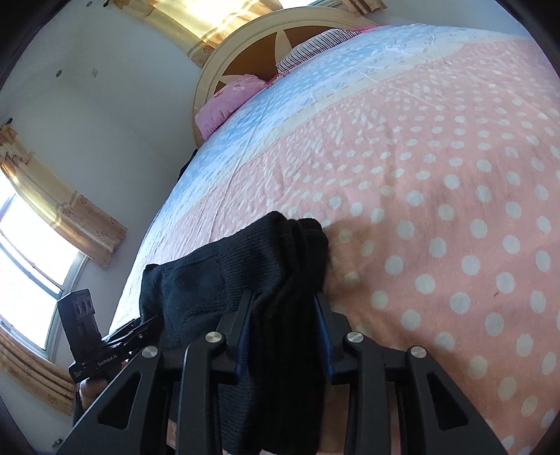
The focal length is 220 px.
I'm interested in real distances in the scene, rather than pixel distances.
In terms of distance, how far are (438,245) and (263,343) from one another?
0.316 feet

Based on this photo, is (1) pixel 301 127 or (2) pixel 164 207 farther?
(2) pixel 164 207

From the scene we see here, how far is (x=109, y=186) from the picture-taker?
4.637 ft

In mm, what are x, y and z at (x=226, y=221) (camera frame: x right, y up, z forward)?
(-74, 27, 279)

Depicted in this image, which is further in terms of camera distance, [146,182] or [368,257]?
[146,182]

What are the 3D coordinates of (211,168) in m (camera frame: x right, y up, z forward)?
(-0.198, 0.201, 0.553)

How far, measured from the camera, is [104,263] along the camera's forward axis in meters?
1.19

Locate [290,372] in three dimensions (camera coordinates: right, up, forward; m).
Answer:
(0.004, -0.067, 0.095)

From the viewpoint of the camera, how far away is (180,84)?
1.40 meters

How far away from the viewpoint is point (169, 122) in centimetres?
169.2

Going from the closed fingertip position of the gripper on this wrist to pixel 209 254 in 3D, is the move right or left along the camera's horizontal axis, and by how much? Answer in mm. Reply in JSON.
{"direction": "left", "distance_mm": 56}

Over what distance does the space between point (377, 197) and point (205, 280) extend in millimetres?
134

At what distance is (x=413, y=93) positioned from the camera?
156mm

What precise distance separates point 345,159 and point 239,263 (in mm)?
118

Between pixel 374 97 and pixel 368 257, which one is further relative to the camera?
pixel 374 97

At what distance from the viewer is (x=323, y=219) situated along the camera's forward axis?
142mm

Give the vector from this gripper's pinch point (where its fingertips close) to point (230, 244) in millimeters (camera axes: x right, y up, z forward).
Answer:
(-36, 34, 13)

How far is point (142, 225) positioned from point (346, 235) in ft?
6.45

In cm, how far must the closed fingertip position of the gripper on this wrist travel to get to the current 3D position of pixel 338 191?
8.3

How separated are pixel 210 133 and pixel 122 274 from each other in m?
1.25

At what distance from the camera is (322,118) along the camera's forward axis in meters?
0.27

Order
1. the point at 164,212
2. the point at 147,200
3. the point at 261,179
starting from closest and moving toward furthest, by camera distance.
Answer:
the point at 261,179, the point at 164,212, the point at 147,200

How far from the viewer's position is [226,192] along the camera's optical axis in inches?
13.89

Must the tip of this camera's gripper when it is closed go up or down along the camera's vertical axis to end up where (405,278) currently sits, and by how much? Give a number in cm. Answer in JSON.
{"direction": "up", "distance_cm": 2.0}

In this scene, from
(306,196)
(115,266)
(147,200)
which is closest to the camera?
(306,196)

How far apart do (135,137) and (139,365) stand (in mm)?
2609

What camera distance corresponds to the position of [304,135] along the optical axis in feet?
0.88
